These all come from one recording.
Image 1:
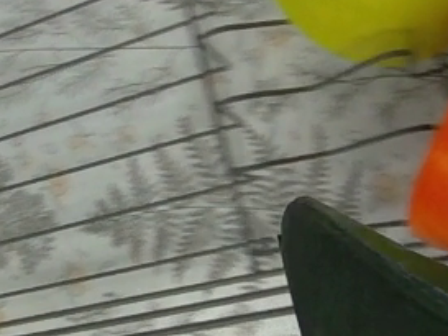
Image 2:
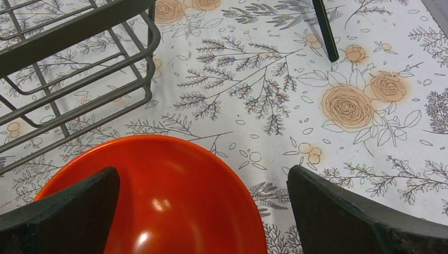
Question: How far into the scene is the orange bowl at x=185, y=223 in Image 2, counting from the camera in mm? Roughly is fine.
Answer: ~165 millimetres.

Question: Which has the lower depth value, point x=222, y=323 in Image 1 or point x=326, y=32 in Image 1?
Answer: Point x=326, y=32 in Image 1.

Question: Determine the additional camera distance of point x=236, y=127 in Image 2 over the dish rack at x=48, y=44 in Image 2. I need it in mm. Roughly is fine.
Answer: ~115 millimetres.

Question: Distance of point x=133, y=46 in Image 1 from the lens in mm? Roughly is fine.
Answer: ~413 millimetres.

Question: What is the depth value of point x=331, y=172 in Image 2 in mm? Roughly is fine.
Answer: ~208 millimetres.

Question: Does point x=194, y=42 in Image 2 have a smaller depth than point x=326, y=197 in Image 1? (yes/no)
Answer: Yes.

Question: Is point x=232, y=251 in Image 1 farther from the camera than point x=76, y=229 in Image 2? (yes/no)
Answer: Yes.

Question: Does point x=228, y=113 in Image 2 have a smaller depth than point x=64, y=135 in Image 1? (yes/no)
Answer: Yes.

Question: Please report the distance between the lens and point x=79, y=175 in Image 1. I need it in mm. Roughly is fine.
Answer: ~417 millimetres.

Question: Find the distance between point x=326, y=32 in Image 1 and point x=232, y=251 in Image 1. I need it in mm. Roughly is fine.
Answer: ~138 millimetres.

